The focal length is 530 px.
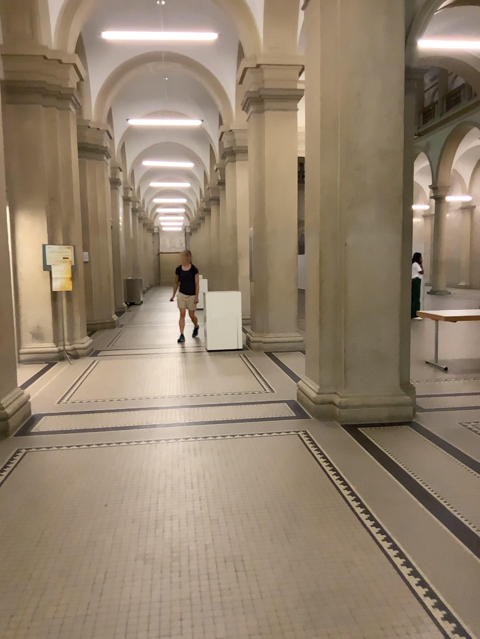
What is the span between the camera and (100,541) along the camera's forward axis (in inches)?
111

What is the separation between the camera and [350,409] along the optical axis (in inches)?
190

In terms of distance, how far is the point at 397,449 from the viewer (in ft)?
13.5

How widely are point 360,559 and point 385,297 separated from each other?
2.74 meters

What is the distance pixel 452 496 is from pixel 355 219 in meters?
2.52

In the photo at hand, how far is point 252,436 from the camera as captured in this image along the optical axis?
14.7 ft

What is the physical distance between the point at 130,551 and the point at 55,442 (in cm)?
195

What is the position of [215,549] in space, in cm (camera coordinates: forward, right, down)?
(273, -13, 119)

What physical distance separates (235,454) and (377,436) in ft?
4.04

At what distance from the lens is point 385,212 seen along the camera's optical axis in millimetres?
4809

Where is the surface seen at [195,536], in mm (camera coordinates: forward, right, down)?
(2852, -247, 1176)

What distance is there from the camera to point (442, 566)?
2.53 meters

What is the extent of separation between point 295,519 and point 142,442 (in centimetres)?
175

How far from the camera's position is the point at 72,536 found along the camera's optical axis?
113 inches

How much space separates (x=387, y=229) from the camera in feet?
15.8

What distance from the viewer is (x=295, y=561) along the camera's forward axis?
2.60 metres

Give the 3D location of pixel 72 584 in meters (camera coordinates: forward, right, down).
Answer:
(2.45, -0.78, 1.23)

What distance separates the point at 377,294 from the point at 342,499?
216cm
